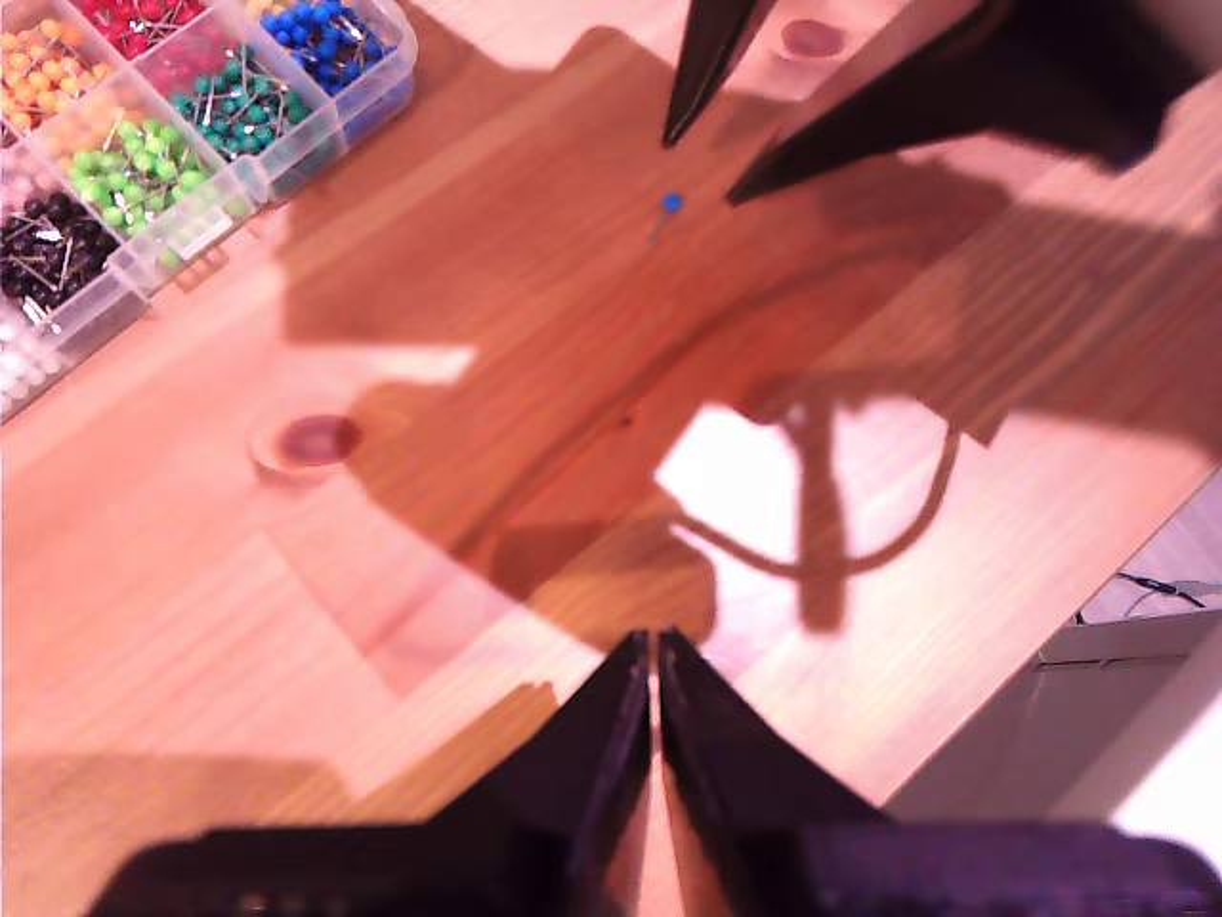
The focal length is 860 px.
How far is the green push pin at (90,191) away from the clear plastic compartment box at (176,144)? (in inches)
approximately 0.8 inches
